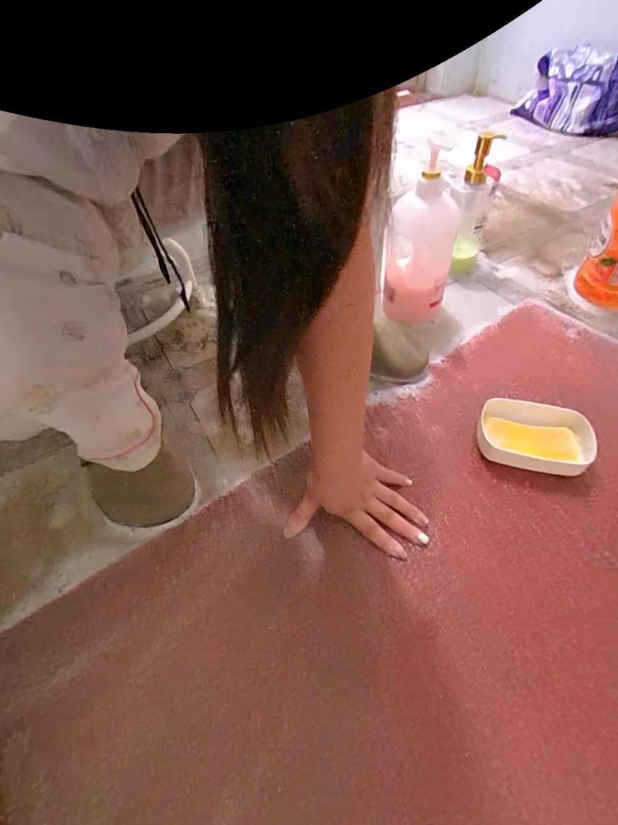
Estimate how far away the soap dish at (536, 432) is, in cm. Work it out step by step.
Edge pixels: (476, 428), (597, 450)
True span ≈ 15.3 cm
Apparent span = √((597 - 476)² + (450 - 428)²) = 123 px
Focal length ≈ 390 px
Depth = focal length × true span / apparent span = 390 × 15.3 / 123 = 48.5 cm
